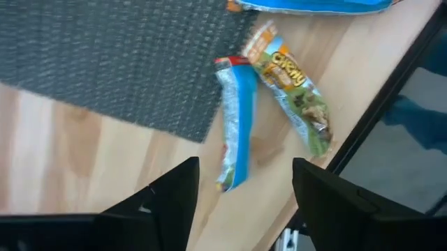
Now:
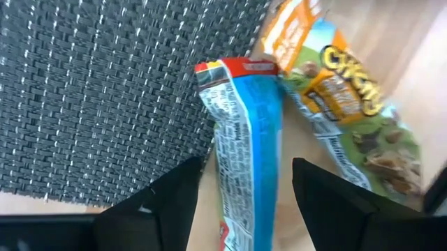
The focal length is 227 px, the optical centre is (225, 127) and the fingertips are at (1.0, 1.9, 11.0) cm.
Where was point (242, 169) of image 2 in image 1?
[234, 109]
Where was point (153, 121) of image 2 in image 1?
[190, 86]
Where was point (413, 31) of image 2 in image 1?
[329, 44]
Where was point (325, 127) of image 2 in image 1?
[278, 92]
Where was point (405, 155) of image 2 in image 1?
[319, 109]
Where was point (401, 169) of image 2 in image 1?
[317, 116]
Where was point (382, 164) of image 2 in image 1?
[308, 114]
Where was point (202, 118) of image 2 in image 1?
[215, 85]
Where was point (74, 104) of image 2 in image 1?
[153, 75]
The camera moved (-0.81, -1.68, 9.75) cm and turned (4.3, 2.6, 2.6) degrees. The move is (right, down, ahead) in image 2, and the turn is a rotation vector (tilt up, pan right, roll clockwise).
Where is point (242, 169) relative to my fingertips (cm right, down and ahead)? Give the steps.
Same point in image 1: (234, 109)
Lens distortion: small
With the camera's turn undone = (234, 109) rotated by (-4.3, -2.6, -2.6) degrees = (223, 126)
Shift in y = 126 - 169 = -43 px
Pixels from centre = 126 - 127 = -1 px
Depth = (focal length * move down - pixels from centre * move ahead) / shift = (227 * (-1.68) - (-1) * 9.75) / (-43) = (-381.36 - (-9.75)) / (-43) = -371.61 / (-43) = 8.6 cm
Right of the camera = (x - centre x) * depth / focal length = (242 - 225) * 8.6 / 227 = 0.6 cm
Down from the camera = (y - centre y) * depth / focal length = (169 - 127) * 8.6 / 227 = 1.6 cm
Offset = (right, down, depth) - fingertips = (0.6, 1.6, 8.6) - (1.0, 1.9, 11.0) = (-0.4, -0.3, -2.4) cm
Between the fingers? maybe
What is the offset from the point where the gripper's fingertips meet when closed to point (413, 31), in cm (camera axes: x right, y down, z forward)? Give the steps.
Same point in image 1: (329, 44)
Lens distortion: small
With the camera's turn undone = (329, 44) rotated by (-4.3, -2.6, -2.6) degrees = (311, 60)
Shift in x = 311 - 413 = -102 px
Pixels from centre = 311 - 225 = 86 px
Depth = (focal length * move right - pixels from centre * move ahead) / shift = (227 * (-0.81) - 86 * 9.75) / (-102) = (-183.87 - 838.5) / (-102) = -1022.37 / (-102) = 10.0 cm
Right of the camera = (x - centre x) * depth / focal length = (413 - 225) * 10.0 / 227 = 8.3 cm
Down from the camera = (y - centre y) * depth / focal length = (31 - 127) * 10.0 / 227 = -4.2 cm
Offset = (right, down, depth) - fingertips = (8.3, -4.2, 10.0) - (1.0, 1.9, 11.0) = (7.3, -6.1, -1.0) cm
Between the fingers? no
